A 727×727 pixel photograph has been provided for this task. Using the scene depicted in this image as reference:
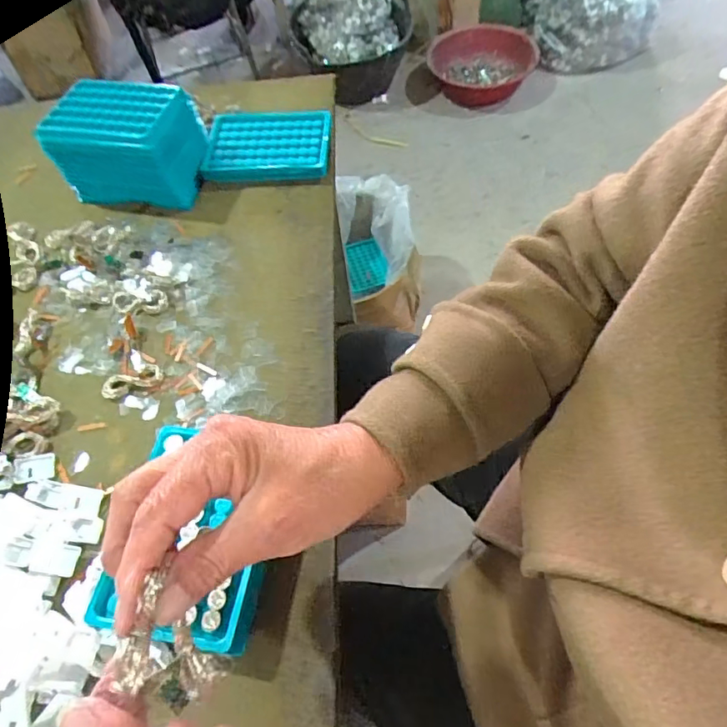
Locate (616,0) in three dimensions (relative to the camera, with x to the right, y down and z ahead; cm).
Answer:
(79.8, -114.5, 163.4)

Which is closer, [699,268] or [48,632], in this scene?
[699,268]

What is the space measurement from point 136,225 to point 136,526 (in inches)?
15.32

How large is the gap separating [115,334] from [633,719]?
439 millimetres

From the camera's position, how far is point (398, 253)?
1.053 meters

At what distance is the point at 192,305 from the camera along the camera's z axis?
0.467 meters

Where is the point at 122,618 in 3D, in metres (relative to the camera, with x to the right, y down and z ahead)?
(-0.092, 0.097, 0.198)

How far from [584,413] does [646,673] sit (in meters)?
0.128

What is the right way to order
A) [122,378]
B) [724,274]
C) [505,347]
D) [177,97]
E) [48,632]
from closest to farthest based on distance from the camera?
[724,274] < [505,347] < [48,632] < [122,378] < [177,97]

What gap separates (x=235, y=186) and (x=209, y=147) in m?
0.054

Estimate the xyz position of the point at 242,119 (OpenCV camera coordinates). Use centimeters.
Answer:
(-13.5, -27.1, 57.6)

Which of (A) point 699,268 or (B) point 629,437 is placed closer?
(A) point 699,268

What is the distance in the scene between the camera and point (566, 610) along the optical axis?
0.221 metres

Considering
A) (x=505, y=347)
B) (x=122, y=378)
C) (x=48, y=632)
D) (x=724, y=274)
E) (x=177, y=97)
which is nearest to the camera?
(x=724, y=274)

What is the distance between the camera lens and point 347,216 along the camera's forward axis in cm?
113.8

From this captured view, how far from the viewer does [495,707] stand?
0.399 meters

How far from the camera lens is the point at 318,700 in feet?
1.006

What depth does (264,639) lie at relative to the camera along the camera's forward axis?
1.060ft

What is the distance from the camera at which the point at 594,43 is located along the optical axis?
1688mm

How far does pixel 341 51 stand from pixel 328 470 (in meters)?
1.838

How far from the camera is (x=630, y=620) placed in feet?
0.651

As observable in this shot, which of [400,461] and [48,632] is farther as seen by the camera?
[48,632]

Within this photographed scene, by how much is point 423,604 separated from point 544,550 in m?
0.348
